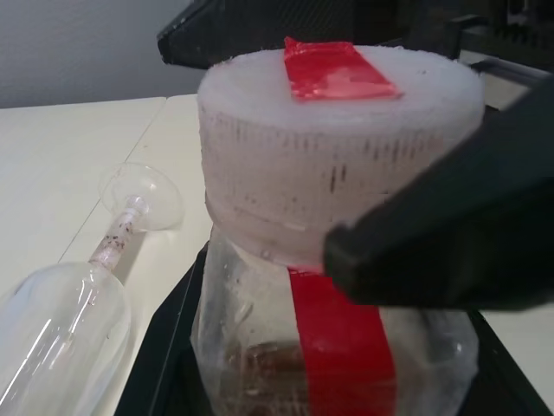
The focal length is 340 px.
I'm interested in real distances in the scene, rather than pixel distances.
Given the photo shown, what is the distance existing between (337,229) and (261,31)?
0.060 meters

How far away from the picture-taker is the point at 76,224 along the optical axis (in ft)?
1.124

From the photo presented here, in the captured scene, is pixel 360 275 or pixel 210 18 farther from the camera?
pixel 210 18

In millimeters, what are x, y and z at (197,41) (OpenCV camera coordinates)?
(-20, -42, 86)

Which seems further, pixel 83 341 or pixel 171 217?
pixel 171 217

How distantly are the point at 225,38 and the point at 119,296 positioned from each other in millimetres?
218

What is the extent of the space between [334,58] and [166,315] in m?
0.059

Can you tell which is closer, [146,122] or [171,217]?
[171,217]

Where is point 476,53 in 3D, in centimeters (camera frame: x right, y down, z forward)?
(5.4, -4.2, 9.3)

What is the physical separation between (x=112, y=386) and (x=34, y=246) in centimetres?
19.4

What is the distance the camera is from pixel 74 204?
37.4cm

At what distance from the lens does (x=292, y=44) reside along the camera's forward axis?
75 millimetres

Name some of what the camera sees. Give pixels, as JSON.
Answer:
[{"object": "wine glass", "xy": [77, 294]}]

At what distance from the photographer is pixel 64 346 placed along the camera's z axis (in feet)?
0.737

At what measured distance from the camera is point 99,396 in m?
0.200

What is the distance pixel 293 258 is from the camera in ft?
0.194

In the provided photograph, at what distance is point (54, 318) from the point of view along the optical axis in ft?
0.782

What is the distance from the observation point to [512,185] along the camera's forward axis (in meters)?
0.048
